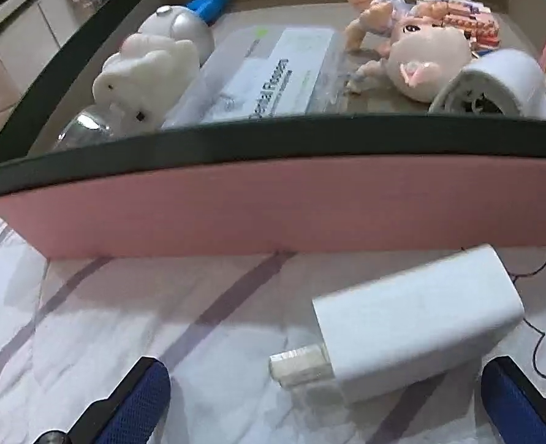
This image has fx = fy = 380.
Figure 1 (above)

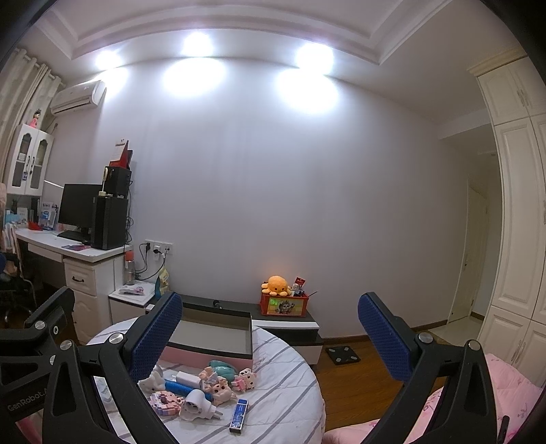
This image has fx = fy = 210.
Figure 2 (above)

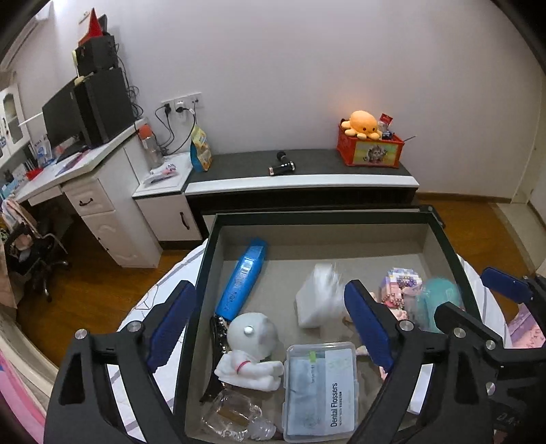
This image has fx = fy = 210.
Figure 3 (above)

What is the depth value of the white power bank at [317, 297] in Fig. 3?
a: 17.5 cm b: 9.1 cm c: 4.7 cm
a

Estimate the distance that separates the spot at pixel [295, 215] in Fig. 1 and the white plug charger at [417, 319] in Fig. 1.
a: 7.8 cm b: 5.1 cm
b

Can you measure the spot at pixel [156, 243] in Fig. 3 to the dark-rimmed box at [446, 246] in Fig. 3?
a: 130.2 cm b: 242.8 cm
a

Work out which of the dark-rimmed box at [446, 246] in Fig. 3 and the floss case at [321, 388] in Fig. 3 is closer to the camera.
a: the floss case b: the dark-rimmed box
a

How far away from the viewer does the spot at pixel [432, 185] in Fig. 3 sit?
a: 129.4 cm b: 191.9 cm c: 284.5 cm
a

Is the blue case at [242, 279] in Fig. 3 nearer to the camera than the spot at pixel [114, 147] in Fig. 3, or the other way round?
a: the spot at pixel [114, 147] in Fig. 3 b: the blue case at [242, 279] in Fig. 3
b

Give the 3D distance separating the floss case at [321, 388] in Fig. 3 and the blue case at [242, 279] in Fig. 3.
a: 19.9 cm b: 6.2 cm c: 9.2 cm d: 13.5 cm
d

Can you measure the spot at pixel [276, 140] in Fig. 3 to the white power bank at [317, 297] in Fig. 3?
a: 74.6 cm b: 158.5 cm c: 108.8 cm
c

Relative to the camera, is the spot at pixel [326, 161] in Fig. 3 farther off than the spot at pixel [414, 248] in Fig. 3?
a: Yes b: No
a

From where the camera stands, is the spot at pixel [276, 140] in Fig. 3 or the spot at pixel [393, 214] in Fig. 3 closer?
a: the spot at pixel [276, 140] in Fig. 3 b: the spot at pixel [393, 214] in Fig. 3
b

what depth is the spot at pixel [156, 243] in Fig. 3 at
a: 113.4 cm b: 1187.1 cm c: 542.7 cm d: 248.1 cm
a

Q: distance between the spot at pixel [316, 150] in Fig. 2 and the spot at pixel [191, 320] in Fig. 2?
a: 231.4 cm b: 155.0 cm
b

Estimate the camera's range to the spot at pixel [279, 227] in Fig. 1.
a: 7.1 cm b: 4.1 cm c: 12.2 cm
c

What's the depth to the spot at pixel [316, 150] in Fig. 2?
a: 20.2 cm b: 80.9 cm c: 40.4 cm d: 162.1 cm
d

